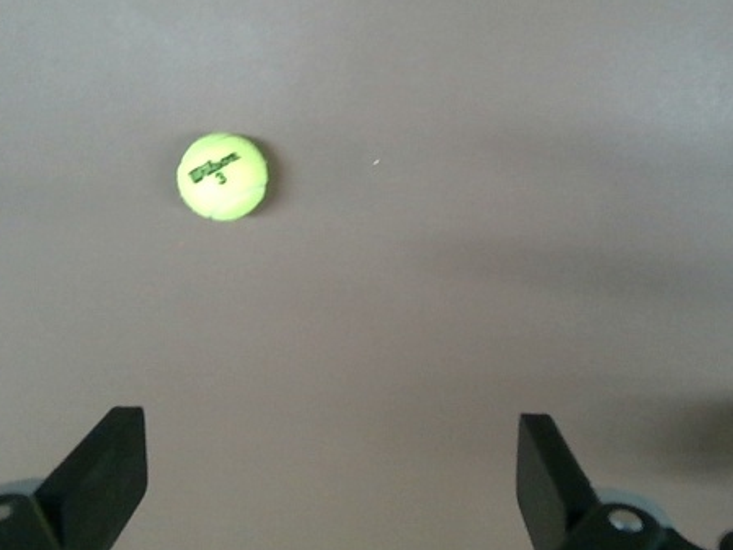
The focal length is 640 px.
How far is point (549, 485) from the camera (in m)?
0.12
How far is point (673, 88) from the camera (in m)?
0.52
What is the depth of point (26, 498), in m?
0.11
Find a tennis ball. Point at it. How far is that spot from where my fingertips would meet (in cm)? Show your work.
Where the fingertips would meet: pixel (332, 448), depth ≈ 16.4 cm
Tennis ball: pixel (221, 173), depth ≈ 47.4 cm
Forward = object depth - fingertip depth = 47.4 - 16.4 = 31.0 cm
Right of the fingertips ≈ -10.3 cm
Down from the fingertips ≈ -8.9 cm
Straight-line distance = √(forward² + right² + down²) = √(31.0² + (-10.3)² + (-8.9)²) = 33.9 cm
